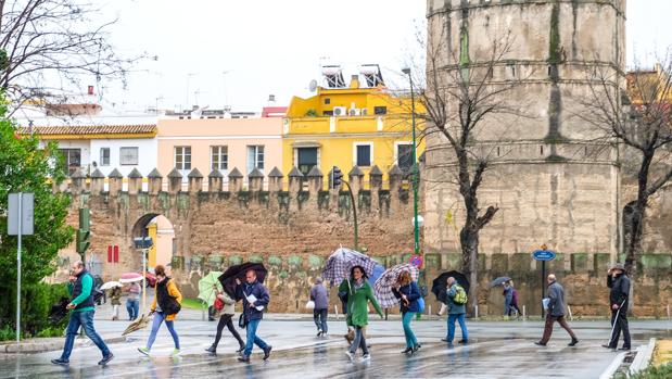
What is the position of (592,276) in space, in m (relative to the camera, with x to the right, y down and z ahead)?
(8.78, 2.98, 52.44)

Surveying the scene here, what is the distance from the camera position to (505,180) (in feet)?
176

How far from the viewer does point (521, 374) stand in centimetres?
2136

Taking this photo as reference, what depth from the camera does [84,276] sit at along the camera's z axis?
24.2 meters

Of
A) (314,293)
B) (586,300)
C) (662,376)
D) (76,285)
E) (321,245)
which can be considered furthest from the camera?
(321,245)

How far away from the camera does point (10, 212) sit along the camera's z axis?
2666 cm

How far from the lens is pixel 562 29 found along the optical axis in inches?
2078

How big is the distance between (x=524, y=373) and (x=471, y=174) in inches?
1301

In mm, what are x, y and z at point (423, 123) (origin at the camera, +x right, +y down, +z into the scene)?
(3471, -2614, 60375)

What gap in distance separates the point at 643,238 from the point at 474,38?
13.0 meters

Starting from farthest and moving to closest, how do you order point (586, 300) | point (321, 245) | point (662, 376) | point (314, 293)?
point (321, 245) → point (586, 300) → point (314, 293) → point (662, 376)

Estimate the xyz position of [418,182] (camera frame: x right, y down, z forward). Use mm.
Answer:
(3275, -259, 60719)

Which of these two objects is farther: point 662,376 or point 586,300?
point 586,300

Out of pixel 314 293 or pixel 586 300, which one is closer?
pixel 314 293

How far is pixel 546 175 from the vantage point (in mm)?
53562

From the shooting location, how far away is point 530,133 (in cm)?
5341

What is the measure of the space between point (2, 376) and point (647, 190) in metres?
30.2

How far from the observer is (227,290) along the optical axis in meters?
26.7

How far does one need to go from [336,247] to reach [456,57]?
42.5ft

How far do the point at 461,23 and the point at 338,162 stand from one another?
2648cm

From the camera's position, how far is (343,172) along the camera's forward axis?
78.3 meters

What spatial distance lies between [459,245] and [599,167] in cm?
575

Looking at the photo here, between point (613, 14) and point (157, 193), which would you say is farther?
point (157, 193)
